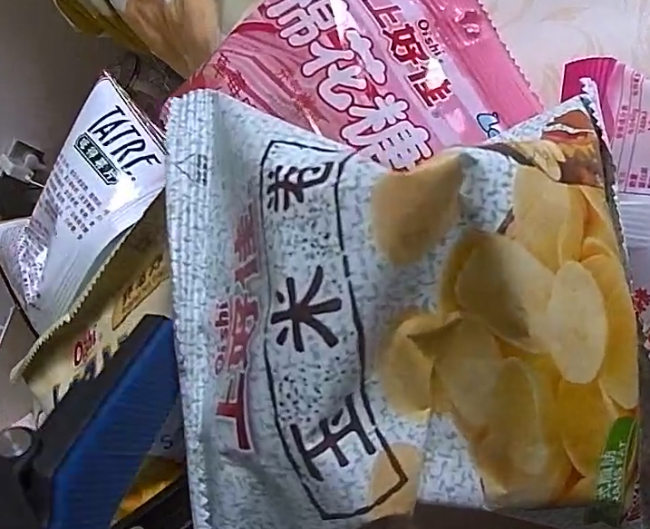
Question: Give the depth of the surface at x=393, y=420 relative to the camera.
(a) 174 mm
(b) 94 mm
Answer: b

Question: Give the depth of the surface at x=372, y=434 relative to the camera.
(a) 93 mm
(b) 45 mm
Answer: a

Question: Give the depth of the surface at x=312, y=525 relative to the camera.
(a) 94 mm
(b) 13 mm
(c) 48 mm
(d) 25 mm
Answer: a

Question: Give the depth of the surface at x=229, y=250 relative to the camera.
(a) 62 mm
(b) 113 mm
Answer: b

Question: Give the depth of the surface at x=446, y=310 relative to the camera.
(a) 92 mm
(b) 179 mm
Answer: a

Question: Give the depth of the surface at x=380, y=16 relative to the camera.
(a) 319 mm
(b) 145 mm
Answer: b

